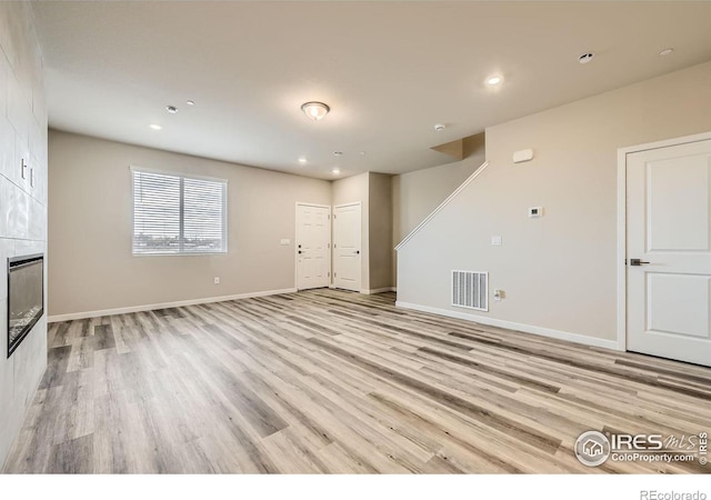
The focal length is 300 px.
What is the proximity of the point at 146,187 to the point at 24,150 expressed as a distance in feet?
11.3

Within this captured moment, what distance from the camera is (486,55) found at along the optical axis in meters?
2.61

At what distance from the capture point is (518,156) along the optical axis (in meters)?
3.83

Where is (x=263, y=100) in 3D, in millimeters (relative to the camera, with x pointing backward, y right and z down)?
(-3428, -1060, -1728)

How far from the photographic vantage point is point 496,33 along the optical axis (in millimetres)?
2354

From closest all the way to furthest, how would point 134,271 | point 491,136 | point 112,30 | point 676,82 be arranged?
point 112,30 < point 676,82 < point 491,136 < point 134,271

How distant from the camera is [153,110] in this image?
3676 mm

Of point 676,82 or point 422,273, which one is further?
point 422,273

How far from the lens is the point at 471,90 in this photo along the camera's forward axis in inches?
126

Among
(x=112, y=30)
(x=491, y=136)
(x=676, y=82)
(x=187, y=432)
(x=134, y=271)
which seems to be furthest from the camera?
(x=134, y=271)

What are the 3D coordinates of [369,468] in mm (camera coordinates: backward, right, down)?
(-1491, 70, 1098)

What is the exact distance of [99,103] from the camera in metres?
3.50

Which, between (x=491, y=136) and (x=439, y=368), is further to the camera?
(x=491, y=136)

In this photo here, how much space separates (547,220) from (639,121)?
4.11ft

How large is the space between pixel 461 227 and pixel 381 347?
2.25 meters

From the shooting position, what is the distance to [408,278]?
525cm

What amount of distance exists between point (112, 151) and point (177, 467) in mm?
5223

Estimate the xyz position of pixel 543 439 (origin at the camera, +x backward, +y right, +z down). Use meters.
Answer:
(-1.72, 1.09, 1.10)

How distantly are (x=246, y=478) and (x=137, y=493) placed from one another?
1.51 feet

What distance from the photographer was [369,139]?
472 cm

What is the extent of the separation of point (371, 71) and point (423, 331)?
3025 mm

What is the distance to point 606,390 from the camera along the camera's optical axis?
90.0 inches

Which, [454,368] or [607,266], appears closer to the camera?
[454,368]
